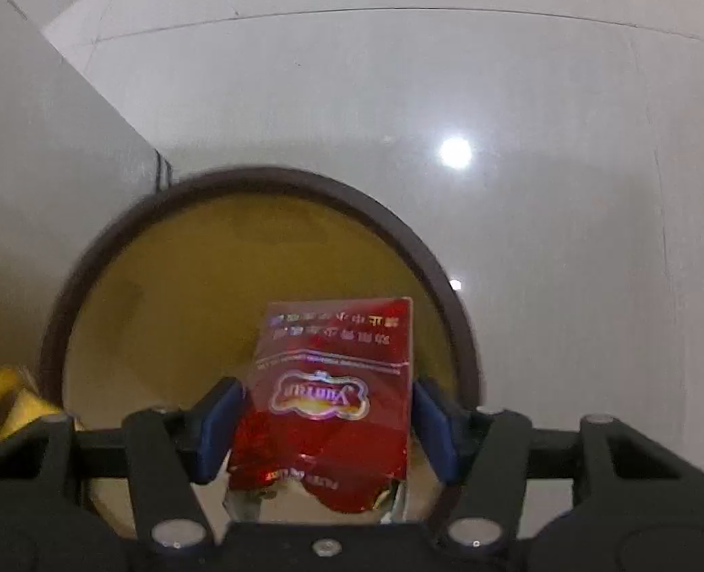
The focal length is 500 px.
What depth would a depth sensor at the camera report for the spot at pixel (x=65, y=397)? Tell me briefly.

Roughly 0.263 meters from the viewpoint.

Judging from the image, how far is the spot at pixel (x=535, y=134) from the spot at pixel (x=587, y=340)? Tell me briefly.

0.234 meters or so.

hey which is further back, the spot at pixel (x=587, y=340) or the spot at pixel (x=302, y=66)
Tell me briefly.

The spot at pixel (x=302, y=66) is farther.

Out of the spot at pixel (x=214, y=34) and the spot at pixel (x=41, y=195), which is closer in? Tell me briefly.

The spot at pixel (x=41, y=195), by the look of it.

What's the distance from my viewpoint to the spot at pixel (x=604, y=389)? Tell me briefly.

Approximately 0.458 meters.

